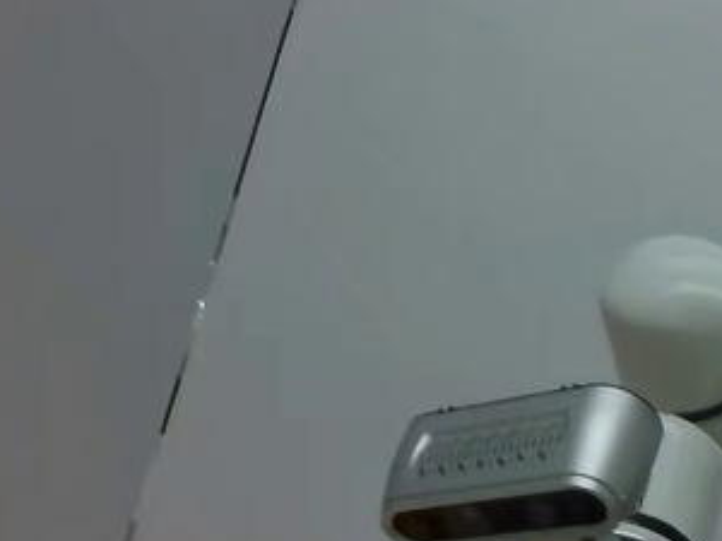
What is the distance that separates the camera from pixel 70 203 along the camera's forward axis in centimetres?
81.6

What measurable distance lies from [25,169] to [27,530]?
0.214m

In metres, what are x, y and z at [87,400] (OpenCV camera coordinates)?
(-0.161, 0.077, 0.871)

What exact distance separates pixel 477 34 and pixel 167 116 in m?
0.215

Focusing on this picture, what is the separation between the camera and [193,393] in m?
0.954

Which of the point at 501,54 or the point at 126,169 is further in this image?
the point at 501,54

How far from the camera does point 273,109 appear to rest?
38.60 inches

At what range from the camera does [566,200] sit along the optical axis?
926 millimetres

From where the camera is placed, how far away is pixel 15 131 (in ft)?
2.505

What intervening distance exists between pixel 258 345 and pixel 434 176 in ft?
0.518

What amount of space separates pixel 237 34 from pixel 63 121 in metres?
0.174

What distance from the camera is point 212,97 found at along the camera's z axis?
924mm

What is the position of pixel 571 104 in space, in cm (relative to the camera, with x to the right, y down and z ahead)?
(13.5, -10.7, 93.7)

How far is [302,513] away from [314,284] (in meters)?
0.147

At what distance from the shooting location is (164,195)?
35.44 inches

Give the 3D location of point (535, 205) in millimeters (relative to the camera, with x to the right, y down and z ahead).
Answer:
(111, -42, 929)

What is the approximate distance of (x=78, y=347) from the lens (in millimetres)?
852

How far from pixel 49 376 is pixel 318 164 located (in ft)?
0.777

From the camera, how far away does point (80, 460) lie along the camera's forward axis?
87.9cm
